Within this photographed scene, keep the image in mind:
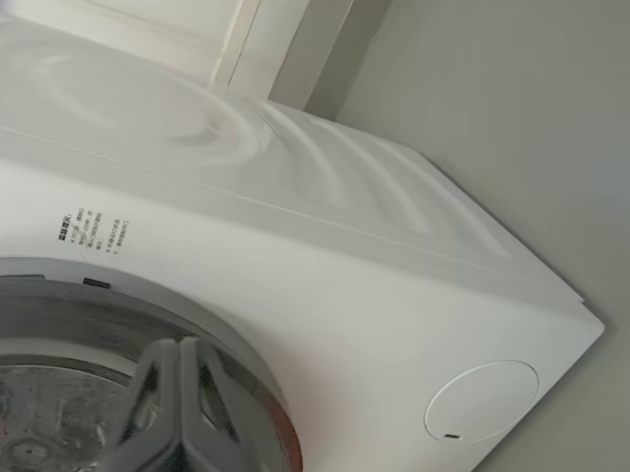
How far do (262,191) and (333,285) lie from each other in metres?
0.09

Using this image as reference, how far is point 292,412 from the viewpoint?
50.9cm

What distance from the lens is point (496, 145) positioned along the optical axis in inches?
29.72

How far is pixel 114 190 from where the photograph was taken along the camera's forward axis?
364 millimetres

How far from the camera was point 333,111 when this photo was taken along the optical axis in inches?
44.42

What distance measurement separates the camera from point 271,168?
51.8 cm

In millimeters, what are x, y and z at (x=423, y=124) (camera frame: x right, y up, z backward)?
(150, 164, -901)

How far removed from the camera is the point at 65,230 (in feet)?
1.19

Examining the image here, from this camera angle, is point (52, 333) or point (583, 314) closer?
point (52, 333)

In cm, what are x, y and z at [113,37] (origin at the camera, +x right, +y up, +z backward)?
(-40.3, 40.8, -108.6)

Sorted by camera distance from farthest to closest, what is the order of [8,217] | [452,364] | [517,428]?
[517,428]
[452,364]
[8,217]

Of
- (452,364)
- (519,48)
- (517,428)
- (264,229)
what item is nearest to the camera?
(264,229)

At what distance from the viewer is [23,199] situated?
345 mm

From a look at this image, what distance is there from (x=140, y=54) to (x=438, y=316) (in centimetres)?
89.2

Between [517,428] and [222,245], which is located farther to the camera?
[517,428]

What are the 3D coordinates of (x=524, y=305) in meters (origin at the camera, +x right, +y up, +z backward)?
(0.163, -0.058, -0.509)

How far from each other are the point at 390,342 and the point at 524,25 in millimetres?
476

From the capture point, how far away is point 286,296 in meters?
0.44

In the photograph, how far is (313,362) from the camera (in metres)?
0.48

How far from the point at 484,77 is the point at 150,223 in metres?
0.57

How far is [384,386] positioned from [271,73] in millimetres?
859

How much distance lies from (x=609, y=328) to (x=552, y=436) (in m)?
0.11

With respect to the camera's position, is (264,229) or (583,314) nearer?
(264,229)
